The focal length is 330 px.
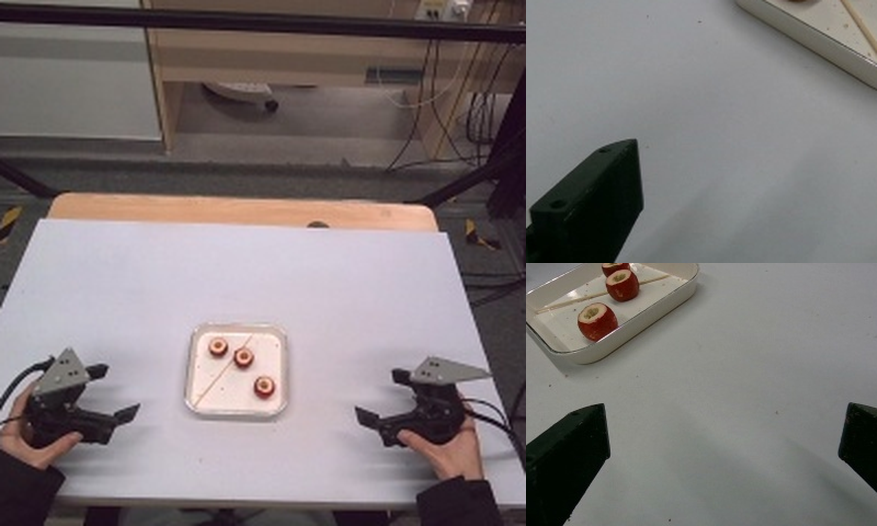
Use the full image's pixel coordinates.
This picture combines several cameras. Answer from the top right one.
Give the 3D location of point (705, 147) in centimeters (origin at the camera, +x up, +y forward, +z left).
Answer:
(-0.7, 14.7, -0.2)

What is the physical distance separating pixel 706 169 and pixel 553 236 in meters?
0.083

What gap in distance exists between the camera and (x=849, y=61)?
0.159 m

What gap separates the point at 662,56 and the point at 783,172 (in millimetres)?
94

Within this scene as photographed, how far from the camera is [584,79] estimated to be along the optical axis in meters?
0.177

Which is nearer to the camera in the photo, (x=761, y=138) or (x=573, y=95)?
(x=761, y=138)

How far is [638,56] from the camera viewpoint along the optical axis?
185mm

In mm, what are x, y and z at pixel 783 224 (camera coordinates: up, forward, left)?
(-36, 124, -32)

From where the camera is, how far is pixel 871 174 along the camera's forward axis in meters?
0.134

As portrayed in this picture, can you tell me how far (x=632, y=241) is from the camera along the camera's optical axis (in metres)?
0.124

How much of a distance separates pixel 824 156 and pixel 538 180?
0.399ft

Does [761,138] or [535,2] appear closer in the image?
[761,138]

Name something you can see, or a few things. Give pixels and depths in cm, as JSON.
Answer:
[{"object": "skewer", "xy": [862, 26], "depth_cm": 18.7}]

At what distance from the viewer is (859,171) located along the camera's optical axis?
135mm

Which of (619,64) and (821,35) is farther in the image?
(619,64)

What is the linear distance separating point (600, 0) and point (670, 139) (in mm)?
122

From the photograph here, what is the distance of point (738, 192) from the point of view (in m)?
0.133

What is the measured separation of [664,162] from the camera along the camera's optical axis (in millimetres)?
144
